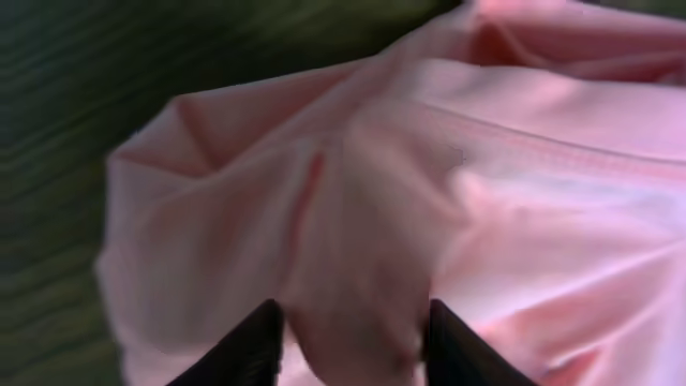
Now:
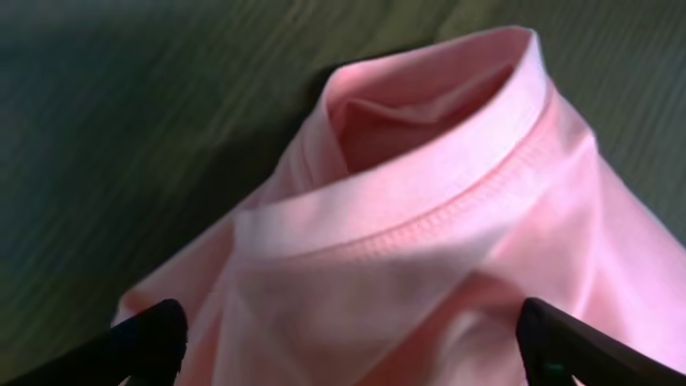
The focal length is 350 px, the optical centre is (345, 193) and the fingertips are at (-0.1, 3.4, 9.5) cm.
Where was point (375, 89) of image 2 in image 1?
[525, 27]
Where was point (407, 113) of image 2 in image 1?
[539, 63]
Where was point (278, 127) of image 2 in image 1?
[389, 18]
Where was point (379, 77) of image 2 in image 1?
[540, 18]
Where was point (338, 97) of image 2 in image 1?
[489, 12]
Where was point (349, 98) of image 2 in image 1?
[496, 20]
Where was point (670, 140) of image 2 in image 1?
out of view
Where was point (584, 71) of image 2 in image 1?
out of view
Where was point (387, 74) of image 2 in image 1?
[550, 19]
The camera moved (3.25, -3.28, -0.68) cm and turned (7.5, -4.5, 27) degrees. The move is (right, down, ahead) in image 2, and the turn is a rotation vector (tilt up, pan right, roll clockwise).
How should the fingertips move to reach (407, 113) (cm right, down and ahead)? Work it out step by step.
Same point in image 1: (539, 63)
Lens distortion: small
With the camera's turn undone = (539, 63) rotated by (-7.5, 4.5, -27) degrees = (494, 30)
Disparity in x = 494 - 407 = 87 px
Pixels from centre = 494 - 345 = 149 px
Depth = (focal length · move right - pixels from centre · move ahead) / disparity = (350 · 3.25 - 149 · (-0.68)) / 87 = (1137.5 - (-101.32)) / 87 = 1238.82 / 87 = 14.2 cm
Right of the camera = (x - centre x) · depth / focal length = (407 - 345) · 14.2 / 350 = 2.5 cm
Down from the camera = (y - centre y) · depth / focal length = (113 - 193) · 14.2 / 350 = -3.2 cm
Offset = (right, down, depth) - fingertips = (2.5, -3.2, 14.2) - (-0.1, 3.4, 9.5) = (2.6, -6.6, 4.7) cm
Is that point where the fingertips would close? no
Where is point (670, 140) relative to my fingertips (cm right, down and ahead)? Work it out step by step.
Same point in image 1: out of view, so can't triangulate
Depth ≈ 15.9 cm
Right of the camera ≈ 15.0 cm
Down from the camera ≈ -2.4 cm
Offset = (right, down, depth) - fingertips = (15.0, -2.4, 15.9) - (-0.1, 3.4, 9.5) = (15.1, -5.8, 6.4) cm
Is that point where the fingertips would close? no
